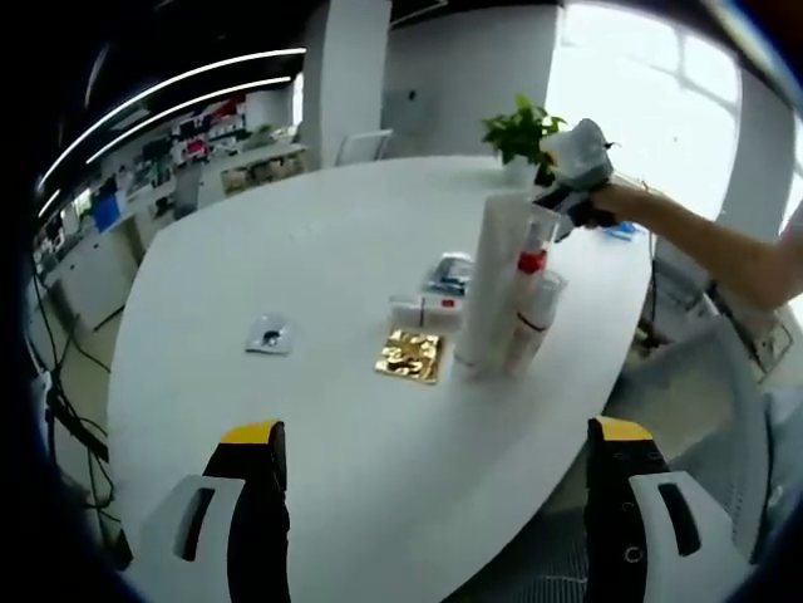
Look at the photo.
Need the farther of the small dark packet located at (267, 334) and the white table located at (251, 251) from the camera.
The white table, I'd say.
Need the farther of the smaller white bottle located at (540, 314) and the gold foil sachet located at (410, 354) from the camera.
The gold foil sachet, I'd say.
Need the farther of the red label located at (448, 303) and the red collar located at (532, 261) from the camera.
The red label, I'd say.
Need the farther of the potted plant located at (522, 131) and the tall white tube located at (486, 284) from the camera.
The potted plant, I'd say.
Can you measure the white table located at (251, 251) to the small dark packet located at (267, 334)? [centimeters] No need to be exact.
Around 25 centimeters, point to point.
